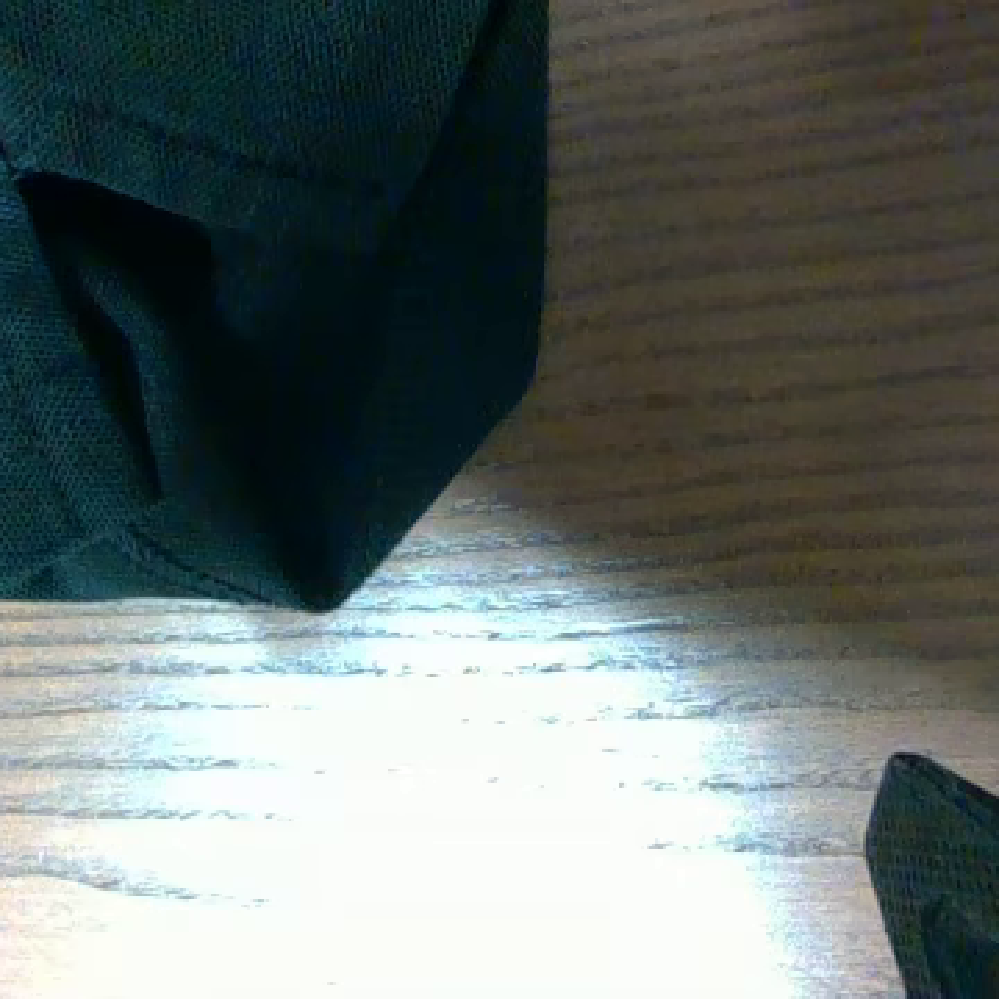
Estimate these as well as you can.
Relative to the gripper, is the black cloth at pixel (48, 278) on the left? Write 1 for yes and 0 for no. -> 1
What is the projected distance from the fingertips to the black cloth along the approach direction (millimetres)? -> 36
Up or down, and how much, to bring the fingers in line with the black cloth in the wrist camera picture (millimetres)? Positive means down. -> -50
